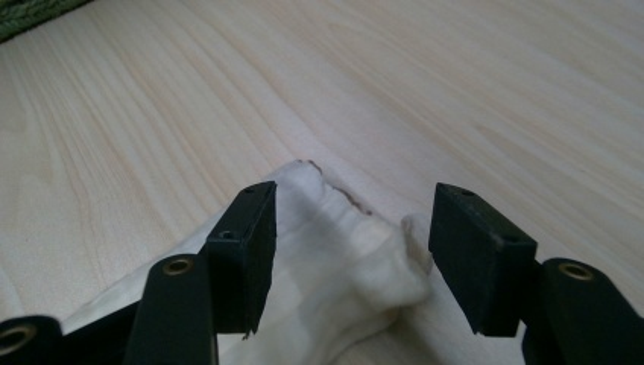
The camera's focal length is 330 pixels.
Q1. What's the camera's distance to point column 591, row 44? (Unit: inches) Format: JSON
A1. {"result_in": 6.7}

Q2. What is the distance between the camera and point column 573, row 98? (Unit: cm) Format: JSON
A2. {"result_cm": 15.6}

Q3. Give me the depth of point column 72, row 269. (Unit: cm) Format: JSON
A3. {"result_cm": 13.7}

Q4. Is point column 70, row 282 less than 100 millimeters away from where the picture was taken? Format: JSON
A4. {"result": false}

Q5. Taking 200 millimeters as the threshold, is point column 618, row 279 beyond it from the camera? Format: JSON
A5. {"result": false}

